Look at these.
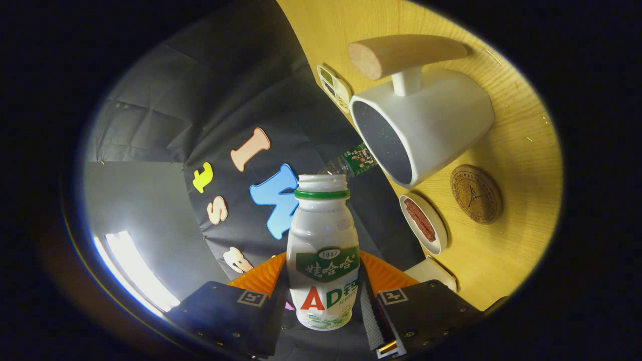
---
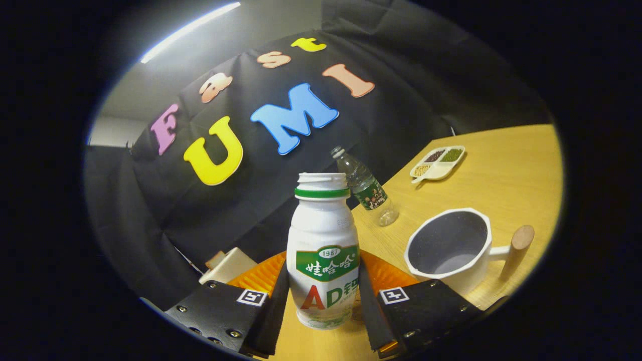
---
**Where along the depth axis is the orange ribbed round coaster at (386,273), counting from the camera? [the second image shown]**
I'd say 94 millimetres.

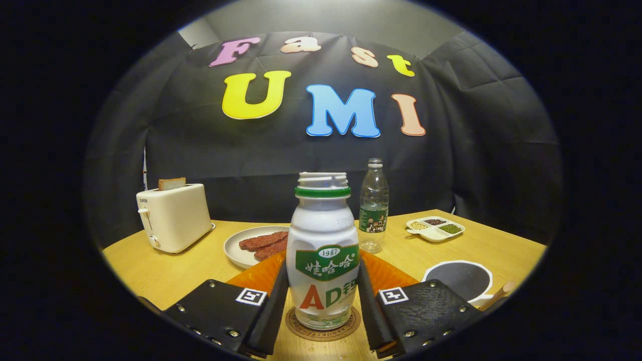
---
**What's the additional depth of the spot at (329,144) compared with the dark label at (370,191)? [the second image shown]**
By about 396 millimetres.

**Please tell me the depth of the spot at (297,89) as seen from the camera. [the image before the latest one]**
About 677 millimetres from the camera.

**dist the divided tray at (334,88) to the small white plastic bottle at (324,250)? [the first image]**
The distance is about 442 millimetres.

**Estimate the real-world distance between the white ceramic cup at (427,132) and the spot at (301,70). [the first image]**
About 1043 millimetres apart.

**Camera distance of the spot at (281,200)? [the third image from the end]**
That's 805 millimetres.

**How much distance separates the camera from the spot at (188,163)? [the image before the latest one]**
Approximately 614 millimetres.

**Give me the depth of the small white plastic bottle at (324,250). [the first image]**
98 millimetres or so.

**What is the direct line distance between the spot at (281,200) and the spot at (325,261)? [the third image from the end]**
743 millimetres or so.

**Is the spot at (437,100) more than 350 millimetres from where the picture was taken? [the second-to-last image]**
yes

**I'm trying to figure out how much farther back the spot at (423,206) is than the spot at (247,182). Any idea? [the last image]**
The gap is 177 millimetres.

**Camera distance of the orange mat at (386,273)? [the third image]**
It's roughly 94 millimetres from the lens.

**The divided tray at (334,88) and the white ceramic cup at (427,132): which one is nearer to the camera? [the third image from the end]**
The white ceramic cup is closer to the camera.

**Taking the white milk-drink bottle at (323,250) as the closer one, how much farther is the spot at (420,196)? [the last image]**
671 millimetres farther.

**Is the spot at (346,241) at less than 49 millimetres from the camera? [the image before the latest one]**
no

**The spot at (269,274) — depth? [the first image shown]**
That's 93 millimetres.

